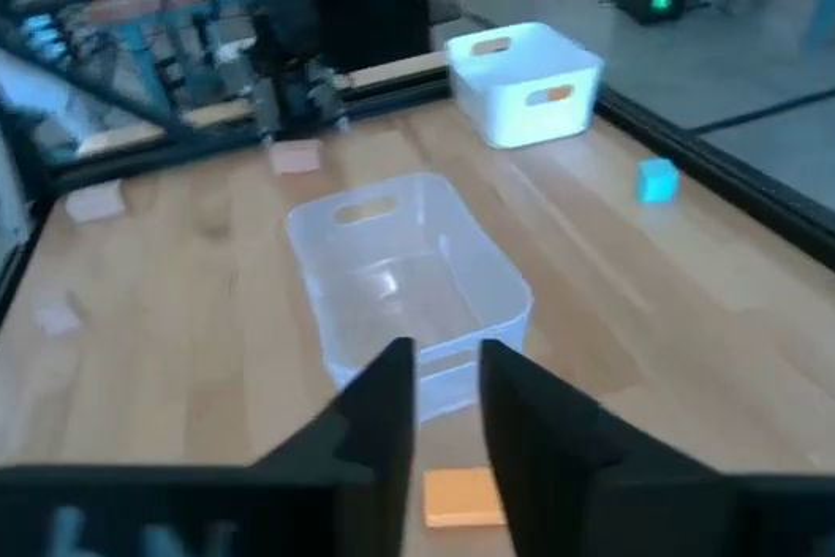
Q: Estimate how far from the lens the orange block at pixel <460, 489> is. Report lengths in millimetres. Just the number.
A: 311
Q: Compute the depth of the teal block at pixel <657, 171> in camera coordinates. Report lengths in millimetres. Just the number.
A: 501
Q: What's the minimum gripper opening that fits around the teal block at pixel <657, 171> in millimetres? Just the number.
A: 39
